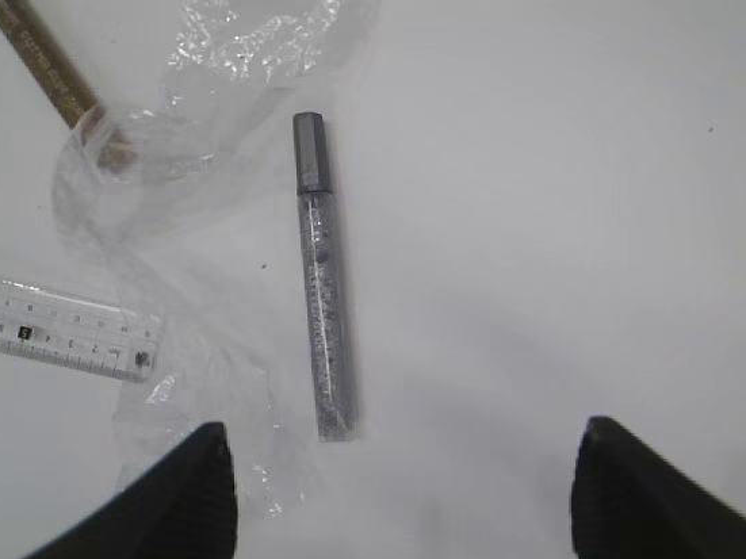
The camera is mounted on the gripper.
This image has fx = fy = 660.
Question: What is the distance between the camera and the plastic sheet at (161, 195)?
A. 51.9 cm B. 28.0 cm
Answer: B.

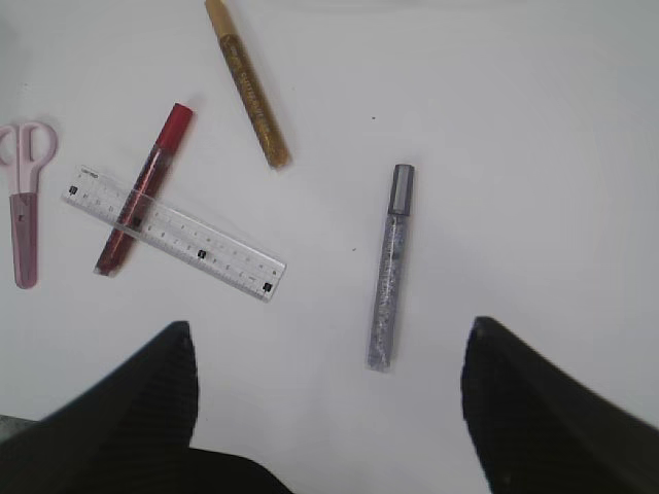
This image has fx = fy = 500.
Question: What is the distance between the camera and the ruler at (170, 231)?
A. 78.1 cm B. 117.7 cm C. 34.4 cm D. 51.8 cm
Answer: C.

